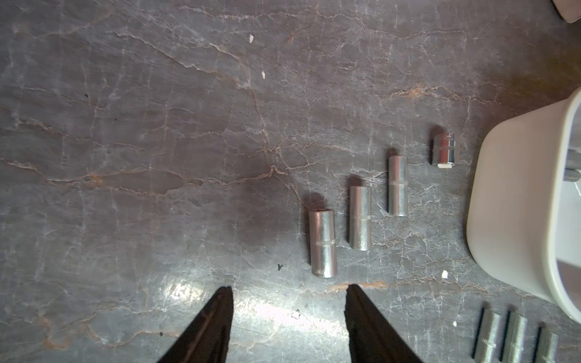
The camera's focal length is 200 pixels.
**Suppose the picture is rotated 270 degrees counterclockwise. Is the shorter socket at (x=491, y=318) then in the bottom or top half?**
Bottom

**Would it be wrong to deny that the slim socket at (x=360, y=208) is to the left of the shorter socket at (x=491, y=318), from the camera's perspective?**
Yes

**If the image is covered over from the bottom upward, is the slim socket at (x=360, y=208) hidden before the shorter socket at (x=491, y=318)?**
No

